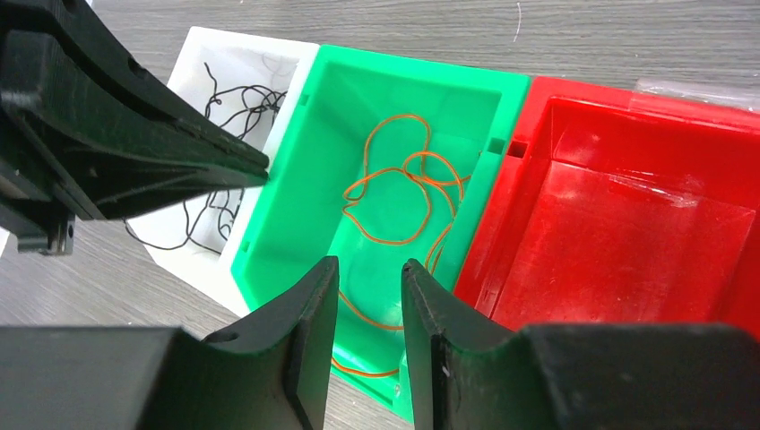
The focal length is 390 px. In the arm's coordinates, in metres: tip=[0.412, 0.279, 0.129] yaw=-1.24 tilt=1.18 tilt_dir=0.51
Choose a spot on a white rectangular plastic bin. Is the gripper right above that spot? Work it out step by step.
White rectangular plastic bin: pixel (249, 60)
Where the gripper would land: (440, 290)
Gap right in the picture ≈ -0.108 m
Gap up in the picture ≈ 0.154 m
Picture right, in the arm's axes = (cos(yaw), sin(yaw)) = (cos(-1.24), sin(-1.24)) = (0.325, -0.946)
Picture up, in the arm's axes = (-sin(yaw), cos(yaw)) = (0.946, 0.325)
Move = gap right × picture right + gap up × picture up = -0.108 × (0.325, -0.946) + 0.154 × (0.946, 0.325) = (0.111, 0.152) m
Target = tip + move = (0.412, 0.279) + (0.111, 0.152) = (0.523, 0.431) m
Distance to move = √(0.111² + 0.152²) = 0.188 m
Lined up (within 0.02 m)? 0.188 ≥ 0.02, so no
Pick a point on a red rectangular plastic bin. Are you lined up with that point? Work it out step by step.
Red rectangular plastic bin: pixel (616, 241)
Where the gripper would land: (440, 290)
Gap right in the picture ≈ 0.099 m
Gap up in the picture ≈ 0.022 m
Picture right, in the arm's axes = (cos(yaw), sin(yaw)) = (cos(-1.24), sin(-1.24)) = (0.325, -0.946)
Picture up, in the arm's axes = (-sin(yaw), cos(yaw)) = (0.946, 0.325)
Move = gap right × picture right + gap up × picture up = 0.099 × (0.325, -0.946) + 0.022 × (0.946, 0.325) = (0.053, -0.087) m
Target = tip + move = (0.412, 0.279) + (0.053, -0.087) = (0.465, 0.192) m
Distance to move = √(0.053² + (-0.087)²) = 0.102 m
Lined up (within 0.02 m)? 0.102 ≥ 0.02, so no
